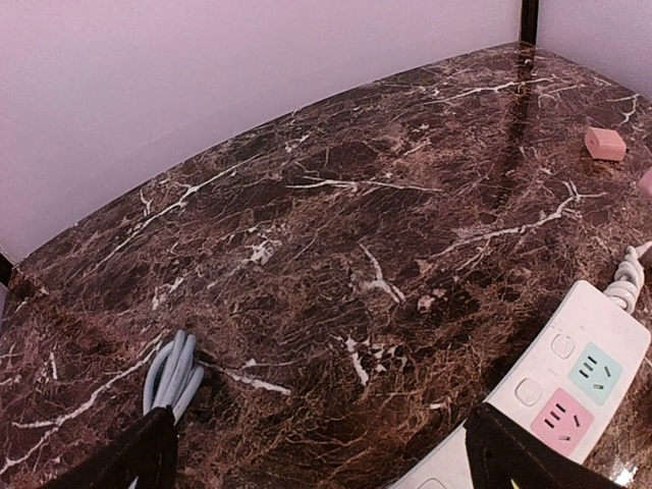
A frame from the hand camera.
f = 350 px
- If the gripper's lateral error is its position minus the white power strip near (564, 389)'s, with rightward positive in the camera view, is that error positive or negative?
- negative
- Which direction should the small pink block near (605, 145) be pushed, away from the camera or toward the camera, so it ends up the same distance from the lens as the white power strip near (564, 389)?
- toward the camera
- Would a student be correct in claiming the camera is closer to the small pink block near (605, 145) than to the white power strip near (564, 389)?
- no
